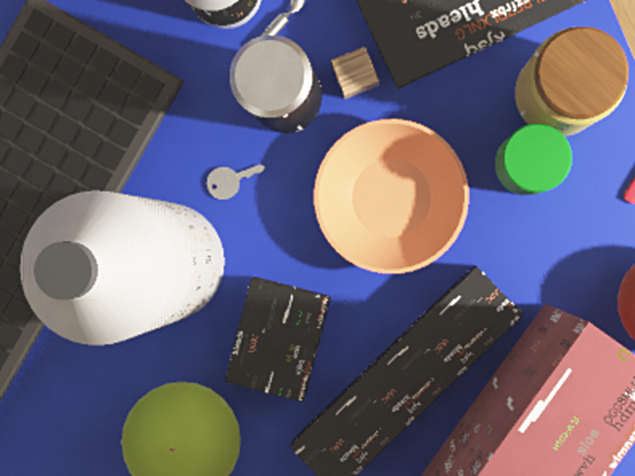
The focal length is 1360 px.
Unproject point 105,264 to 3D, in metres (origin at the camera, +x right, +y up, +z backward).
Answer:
(-0.113, -0.014, -0.720)

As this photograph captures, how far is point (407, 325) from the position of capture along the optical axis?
0.994m

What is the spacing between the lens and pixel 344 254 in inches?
37.95

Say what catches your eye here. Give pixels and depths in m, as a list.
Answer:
- cube [354, 73]: 0.970 m
- box [277, 338]: 0.963 m
- cylinder [532, 160]: 0.916 m

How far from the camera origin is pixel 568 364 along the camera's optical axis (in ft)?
2.524

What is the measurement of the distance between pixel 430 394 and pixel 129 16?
0.355m

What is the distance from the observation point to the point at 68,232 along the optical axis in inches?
28.71

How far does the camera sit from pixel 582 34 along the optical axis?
0.860 m

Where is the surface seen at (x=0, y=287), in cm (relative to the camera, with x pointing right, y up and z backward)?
(-23.3, -3.6, -99.7)

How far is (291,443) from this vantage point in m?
0.966

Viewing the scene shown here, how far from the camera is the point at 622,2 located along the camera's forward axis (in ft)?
5.684

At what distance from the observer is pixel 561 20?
98.9cm
